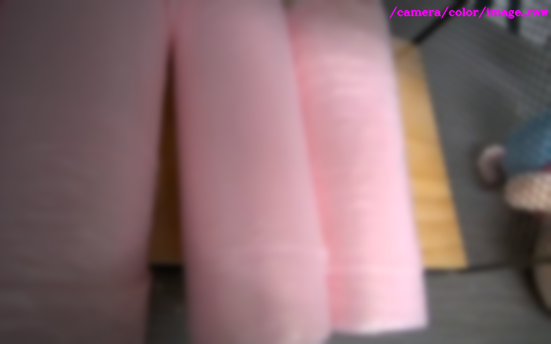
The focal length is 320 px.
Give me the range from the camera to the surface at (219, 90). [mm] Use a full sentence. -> The camera sees the surface at (219, 90) at a depth of 102 millimeters.
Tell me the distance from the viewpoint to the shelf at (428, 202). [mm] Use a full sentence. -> From the viewpoint of this photo, the shelf at (428, 202) is 203 millimeters away.
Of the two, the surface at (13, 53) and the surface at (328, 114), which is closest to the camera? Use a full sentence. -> Of the two, the surface at (13, 53) and the surface at (328, 114), the one nearest the camera is the surface at (13, 53).
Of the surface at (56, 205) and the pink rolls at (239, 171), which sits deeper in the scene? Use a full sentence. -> As for the surface at (56, 205) and the pink rolls at (239, 171), the farther away is the pink rolls at (239, 171).
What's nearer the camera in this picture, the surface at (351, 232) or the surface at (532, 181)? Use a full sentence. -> When the surface at (351, 232) and the surface at (532, 181) are compared by distance to the camera, the closer is the surface at (351, 232).
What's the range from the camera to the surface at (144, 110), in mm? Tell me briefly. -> The camera depth at the surface at (144, 110) is 92 millimeters.
